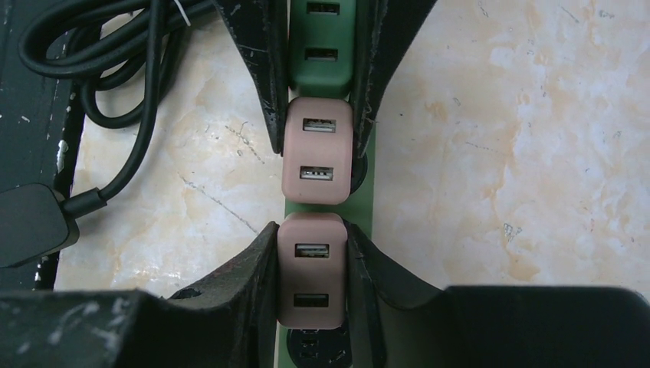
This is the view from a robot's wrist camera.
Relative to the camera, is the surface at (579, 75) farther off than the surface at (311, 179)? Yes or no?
yes
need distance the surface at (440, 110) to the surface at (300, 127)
12.0 cm
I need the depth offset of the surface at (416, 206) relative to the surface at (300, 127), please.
8.3 cm
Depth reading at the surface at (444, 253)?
20.3 cm
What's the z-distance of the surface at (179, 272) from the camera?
19.4 cm
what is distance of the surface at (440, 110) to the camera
20.5 cm
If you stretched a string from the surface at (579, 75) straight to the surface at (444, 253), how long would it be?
14.5 cm
